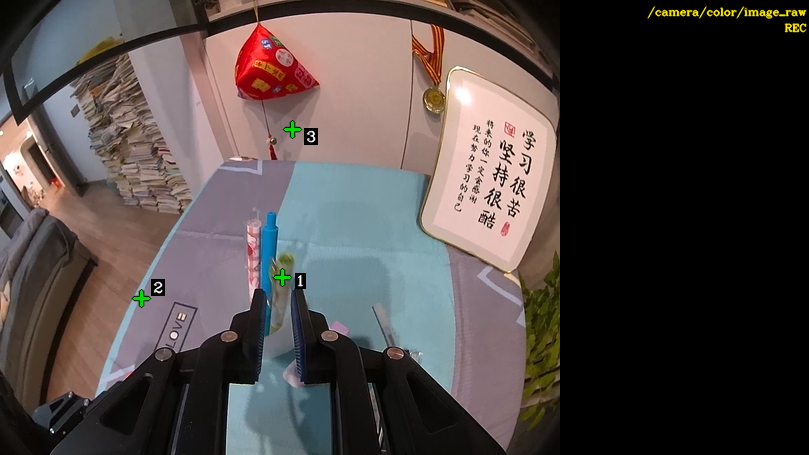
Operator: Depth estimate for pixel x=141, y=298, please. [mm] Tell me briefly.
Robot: The camera sees pixel x=141, y=298 at a depth of 269 millimeters.
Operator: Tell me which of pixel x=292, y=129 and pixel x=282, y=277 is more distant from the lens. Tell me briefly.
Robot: Of the two, pixel x=292, y=129 and pixel x=282, y=277, the farther is pixel x=292, y=129.
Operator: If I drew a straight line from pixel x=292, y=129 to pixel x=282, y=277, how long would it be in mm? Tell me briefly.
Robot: The straight-line distance between pixel x=292, y=129 and pixel x=282, y=277 is 543 millimeters.
